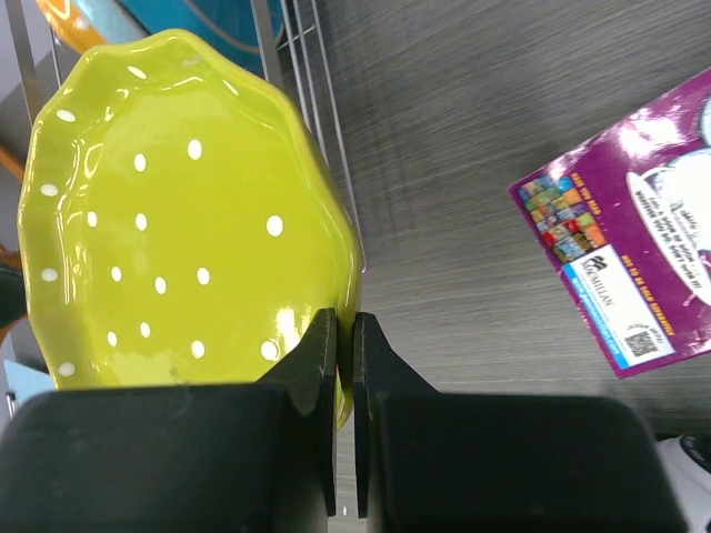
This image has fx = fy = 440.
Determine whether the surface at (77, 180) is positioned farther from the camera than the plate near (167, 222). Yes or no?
yes

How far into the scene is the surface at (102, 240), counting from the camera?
208 millimeters

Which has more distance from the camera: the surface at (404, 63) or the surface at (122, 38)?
the surface at (404, 63)

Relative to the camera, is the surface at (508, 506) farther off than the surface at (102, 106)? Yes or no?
no

